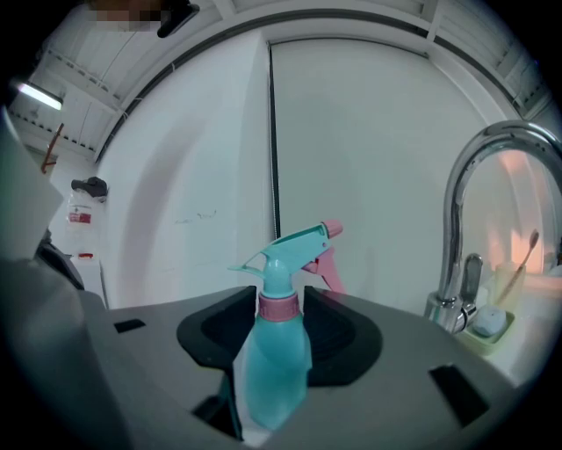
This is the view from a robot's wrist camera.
(1) Is a pink collar in the frame? Answer yes or no.
Solution: yes
(2) Which of these two is further from the camera: the surface at [369, 212], the surface at [294, 177]?
Solution: surface at [294, 177]
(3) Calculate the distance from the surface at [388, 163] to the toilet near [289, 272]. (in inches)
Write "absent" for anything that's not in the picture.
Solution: absent
(4) Please tell me the depth of the surface at [276, 304] as seen from the camera. (in inches)
Solution: 3.5
(5) Find the pink trigger. Give the pixel, then the depth in inches. Write "absent" for anything that's not in the picture.
Solution: [327, 268], 4.2 inches
